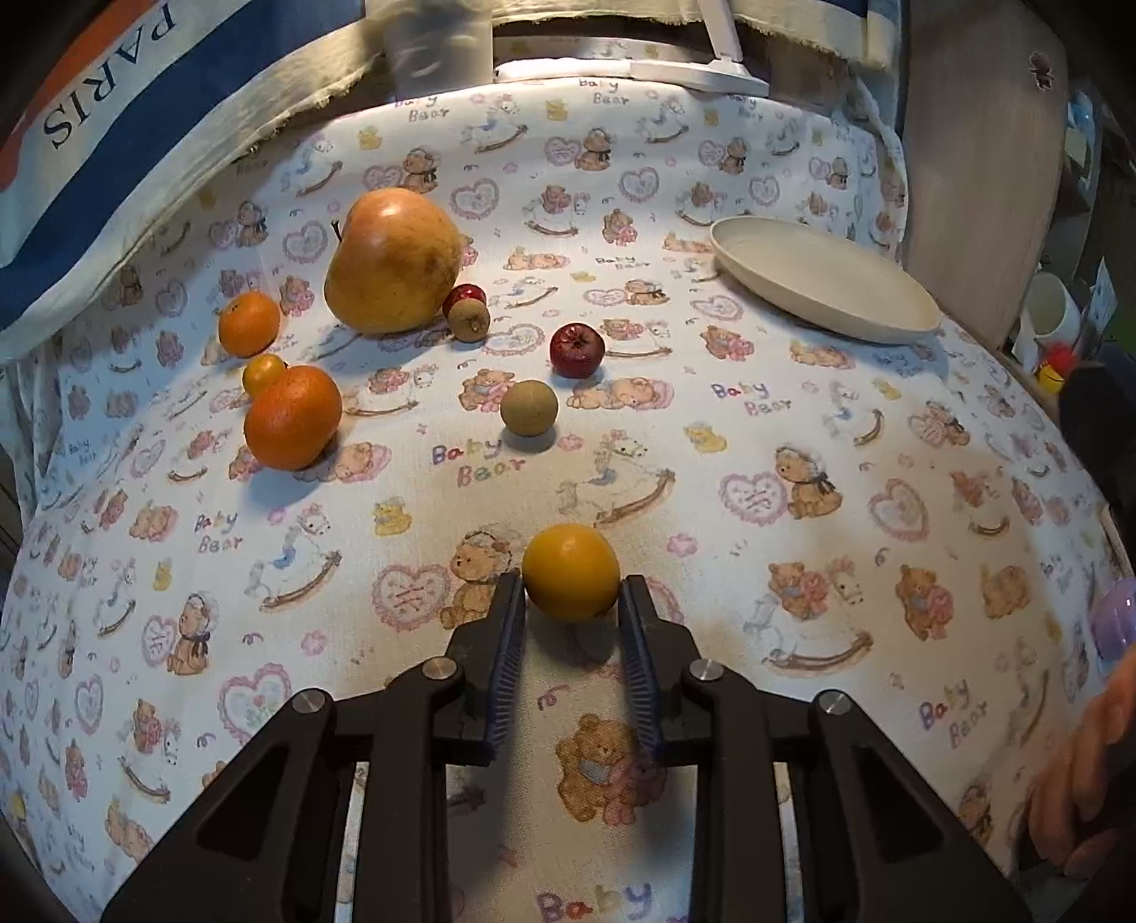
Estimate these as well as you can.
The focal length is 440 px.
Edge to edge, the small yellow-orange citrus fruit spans 1.0 inches.
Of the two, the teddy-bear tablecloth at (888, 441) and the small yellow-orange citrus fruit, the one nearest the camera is the small yellow-orange citrus fruit.
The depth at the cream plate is 11.2 inches.
